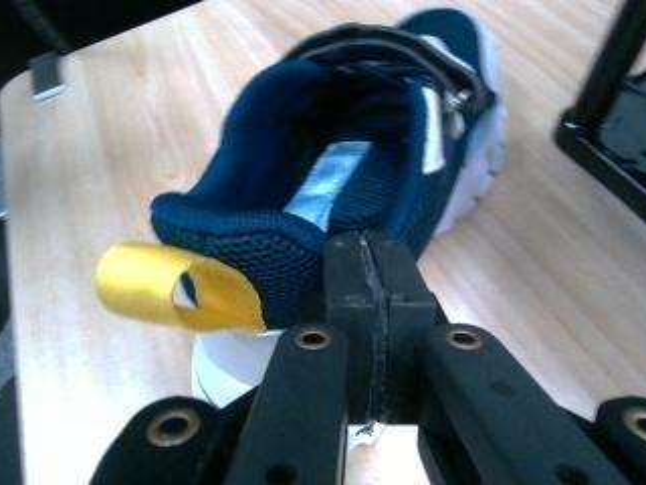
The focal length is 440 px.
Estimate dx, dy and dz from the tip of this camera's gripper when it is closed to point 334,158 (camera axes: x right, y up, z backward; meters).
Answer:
(-0.005, 0.037, -0.048)

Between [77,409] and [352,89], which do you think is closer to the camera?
[352,89]

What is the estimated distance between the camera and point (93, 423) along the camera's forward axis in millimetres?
181

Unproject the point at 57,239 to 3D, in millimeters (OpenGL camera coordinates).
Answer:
(-144, 2, -237)

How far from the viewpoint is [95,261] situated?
8.87 inches

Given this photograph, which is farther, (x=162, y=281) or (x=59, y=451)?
(x=59, y=451)

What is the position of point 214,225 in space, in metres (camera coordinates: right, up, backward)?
(-0.023, 0.004, -0.095)

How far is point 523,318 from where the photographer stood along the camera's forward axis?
17.9cm

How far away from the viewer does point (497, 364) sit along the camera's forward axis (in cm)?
6.4

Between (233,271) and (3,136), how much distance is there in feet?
0.937

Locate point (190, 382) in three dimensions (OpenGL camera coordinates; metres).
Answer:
(-0.056, -0.059, -0.185)

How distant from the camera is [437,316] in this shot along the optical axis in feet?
0.257

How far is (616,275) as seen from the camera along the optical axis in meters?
0.183

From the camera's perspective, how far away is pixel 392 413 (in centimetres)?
7.8

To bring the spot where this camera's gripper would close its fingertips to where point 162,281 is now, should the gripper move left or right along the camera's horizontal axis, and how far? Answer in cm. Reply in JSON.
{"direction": "left", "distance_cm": 4.5}

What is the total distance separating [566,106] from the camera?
0.236 metres

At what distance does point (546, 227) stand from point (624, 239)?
3.2 centimetres

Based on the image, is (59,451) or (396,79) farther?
(59,451)

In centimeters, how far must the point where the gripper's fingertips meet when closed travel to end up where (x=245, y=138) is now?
6.0

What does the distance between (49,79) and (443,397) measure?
1.177 ft

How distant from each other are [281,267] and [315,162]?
0.248ft

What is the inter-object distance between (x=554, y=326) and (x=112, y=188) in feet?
0.774

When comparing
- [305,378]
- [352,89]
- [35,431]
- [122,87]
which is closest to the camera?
[305,378]

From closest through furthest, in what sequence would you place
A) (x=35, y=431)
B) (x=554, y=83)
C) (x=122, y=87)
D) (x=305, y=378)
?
(x=305, y=378) → (x=35, y=431) → (x=554, y=83) → (x=122, y=87)

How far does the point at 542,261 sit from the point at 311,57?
12.9cm

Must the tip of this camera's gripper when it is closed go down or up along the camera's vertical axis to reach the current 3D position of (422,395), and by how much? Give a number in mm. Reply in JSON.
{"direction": "down", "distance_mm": 20}

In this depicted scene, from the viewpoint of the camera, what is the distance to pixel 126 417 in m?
0.181
